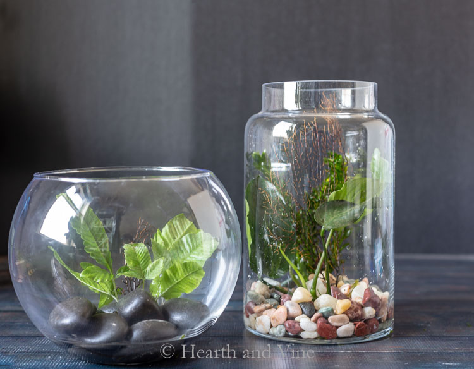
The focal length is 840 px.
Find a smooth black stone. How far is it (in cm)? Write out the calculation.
Position in the image: (152, 330)
Opposite edges: (131, 333), (177, 328)
Apparent span = √((177 − 131)² + (333 − 328)²) = 46 px
Actual span ≈ 3.8 cm
Depth = focal length × actual span ÷ apparent span = 840 × 3.8 ÷ 46 = 69.4 cm
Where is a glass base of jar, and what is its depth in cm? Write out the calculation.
Position in the image: (321, 340)
Opposite edges: (250, 332), (392, 330)
Apparent span = √((392 − 250)² + (332 − 330)²) = 142 px
Actual span ≈ 13.5 cm
Depth = focal length × actual span ÷ apparent span = 840 × 13.5 ÷ 142 = 79.9 cm
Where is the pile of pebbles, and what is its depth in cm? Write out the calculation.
Position in the image: (124, 321)
Opposite edges: (48, 325), (208, 313)
Apparent span = √((208 − 48)² + (325 − 313)²) = 160 px
Actual span ≈ 13.4 cm
Depth = focal length × actual span ÷ apparent span = 840 × 13.4 ÷ 160 = 70.3 cm
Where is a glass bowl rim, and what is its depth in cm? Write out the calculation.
Position in the image: (125, 174)
Opposite edges: (33, 175), (212, 173)
Apparent span = √((212 − 33)² + (175 − 173)²) = 179 px
Actual span ≈ 17.1 cm
Depth = focal length × actual span ÷ apparent span = 840 × 17.1 ÷ 179 = 80.2 cm
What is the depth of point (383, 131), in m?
0.817
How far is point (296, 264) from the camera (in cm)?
81.7
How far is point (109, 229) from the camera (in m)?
0.713
